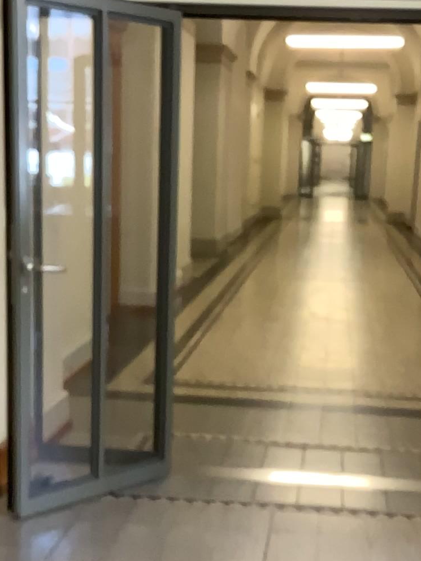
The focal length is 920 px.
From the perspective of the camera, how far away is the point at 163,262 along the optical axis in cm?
432

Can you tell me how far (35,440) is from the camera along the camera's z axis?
3.99 metres

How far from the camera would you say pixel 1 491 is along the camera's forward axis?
153 inches

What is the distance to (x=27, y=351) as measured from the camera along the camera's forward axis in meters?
3.65

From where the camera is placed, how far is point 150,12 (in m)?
3.99

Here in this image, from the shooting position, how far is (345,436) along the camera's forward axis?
193 inches

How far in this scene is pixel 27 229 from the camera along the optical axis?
354 centimetres

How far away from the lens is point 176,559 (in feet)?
11.2

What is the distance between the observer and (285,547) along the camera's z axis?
3.53 metres
